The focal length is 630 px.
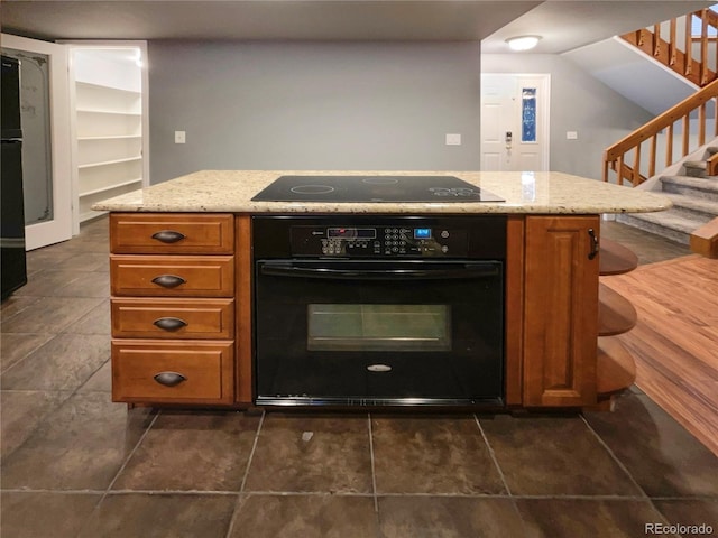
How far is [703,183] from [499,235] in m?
5.33

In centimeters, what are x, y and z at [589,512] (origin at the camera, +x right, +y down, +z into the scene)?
(60, 64, 163)

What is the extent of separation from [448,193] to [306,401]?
885 mm

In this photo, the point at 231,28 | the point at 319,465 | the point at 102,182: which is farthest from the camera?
the point at 102,182

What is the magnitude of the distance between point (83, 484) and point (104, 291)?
98.3 inches

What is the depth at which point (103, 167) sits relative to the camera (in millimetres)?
7703

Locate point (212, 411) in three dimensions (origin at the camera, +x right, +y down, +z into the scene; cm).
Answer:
(-52, 51, 224)

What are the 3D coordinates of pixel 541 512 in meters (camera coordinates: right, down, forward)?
(0.48, 0.64, 1.63)

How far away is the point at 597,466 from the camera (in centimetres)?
186

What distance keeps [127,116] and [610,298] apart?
7.57 m

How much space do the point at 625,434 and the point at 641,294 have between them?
7.19 ft

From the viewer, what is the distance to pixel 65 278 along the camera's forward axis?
445cm

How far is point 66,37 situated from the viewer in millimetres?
5656

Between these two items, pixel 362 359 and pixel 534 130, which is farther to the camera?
pixel 534 130

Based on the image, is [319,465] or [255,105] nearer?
[319,465]

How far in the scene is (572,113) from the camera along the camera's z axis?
8555mm

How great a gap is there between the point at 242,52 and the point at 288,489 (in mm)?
4698

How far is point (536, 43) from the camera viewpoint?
22.0ft

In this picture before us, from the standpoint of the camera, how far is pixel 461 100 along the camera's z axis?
5672mm

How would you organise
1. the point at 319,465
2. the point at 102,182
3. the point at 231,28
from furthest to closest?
the point at 102,182 > the point at 231,28 > the point at 319,465

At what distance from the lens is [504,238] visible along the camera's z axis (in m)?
2.04

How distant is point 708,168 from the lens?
21.2ft

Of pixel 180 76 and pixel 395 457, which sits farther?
pixel 180 76
